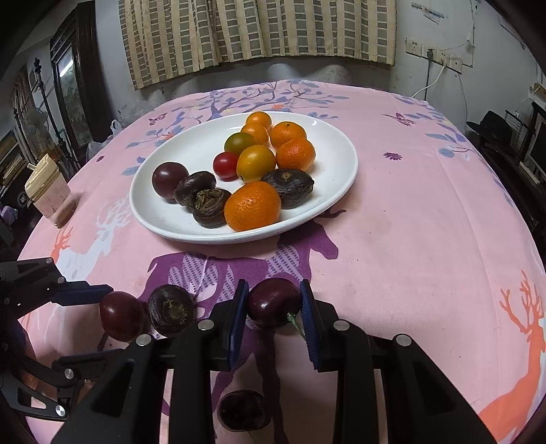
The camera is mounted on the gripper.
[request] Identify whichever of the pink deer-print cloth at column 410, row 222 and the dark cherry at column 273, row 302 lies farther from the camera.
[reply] the pink deer-print cloth
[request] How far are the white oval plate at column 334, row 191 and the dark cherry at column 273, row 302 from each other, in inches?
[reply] 4.1 in
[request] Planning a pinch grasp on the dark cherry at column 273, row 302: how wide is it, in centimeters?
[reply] 3.1 cm
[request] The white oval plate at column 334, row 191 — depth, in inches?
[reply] 6.5 in
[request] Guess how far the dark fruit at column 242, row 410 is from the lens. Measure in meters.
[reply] 0.077 m
